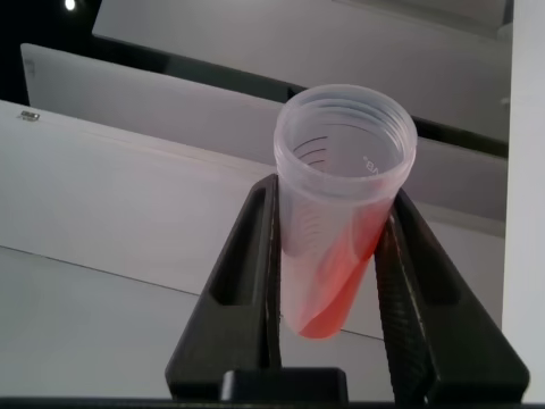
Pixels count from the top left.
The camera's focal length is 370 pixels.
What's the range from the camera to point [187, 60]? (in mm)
1542

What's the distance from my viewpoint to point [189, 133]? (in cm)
112.5

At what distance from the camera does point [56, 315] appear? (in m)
1.047

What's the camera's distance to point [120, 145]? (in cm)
88.7

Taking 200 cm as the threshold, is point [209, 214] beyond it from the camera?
No

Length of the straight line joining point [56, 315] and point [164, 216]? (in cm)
43.8

